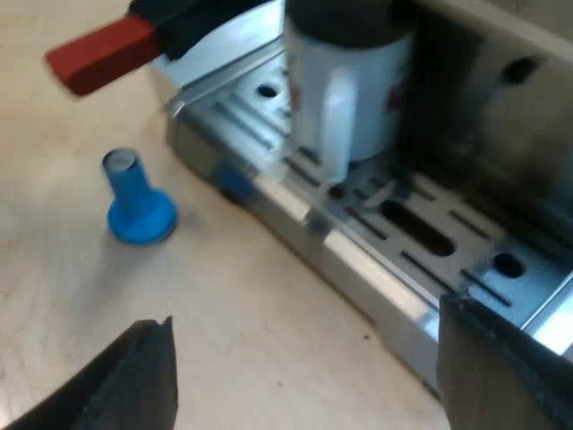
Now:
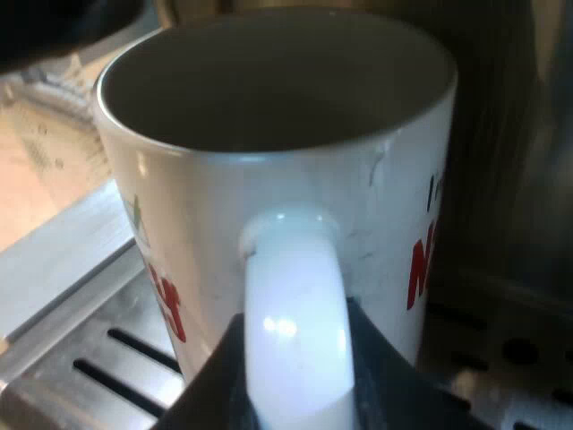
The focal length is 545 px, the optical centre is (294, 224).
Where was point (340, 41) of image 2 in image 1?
out of view
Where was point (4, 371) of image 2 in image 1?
[184, 97]
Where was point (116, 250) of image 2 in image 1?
[235, 56]
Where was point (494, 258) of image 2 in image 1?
[408, 100]
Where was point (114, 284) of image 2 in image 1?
[234, 72]
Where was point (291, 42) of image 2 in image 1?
out of view
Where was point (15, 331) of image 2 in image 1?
[186, 83]
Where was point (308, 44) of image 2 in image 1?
out of view
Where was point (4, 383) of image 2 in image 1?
[185, 102]
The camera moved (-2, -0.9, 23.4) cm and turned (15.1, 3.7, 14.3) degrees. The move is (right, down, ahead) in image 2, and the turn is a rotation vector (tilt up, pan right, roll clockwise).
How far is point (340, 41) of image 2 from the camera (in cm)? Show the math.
In image 1: out of view, so can't triangulate
Estimated depth ≈ 15.4 cm
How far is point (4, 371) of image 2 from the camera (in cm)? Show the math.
In image 1: (184, 97)
Lens distortion: small
With the camera's turn undone = (184, 97) rotated by (-15.1, -3.7, -14.3) degrees = (139, 276)
Disparity in x = 139 − 4 = 135 px
Pixels from centre = 139 − 294 = -155 px
Depth = (focal length × move right − pixels from centre × move ahead) ÷ disparity = (545 × (-2) − (-155) × 23.4) ÷ 135 = (-1090 − (-3627)) ÷ 135 = 2537 ÷ 135 = 18.8 cm
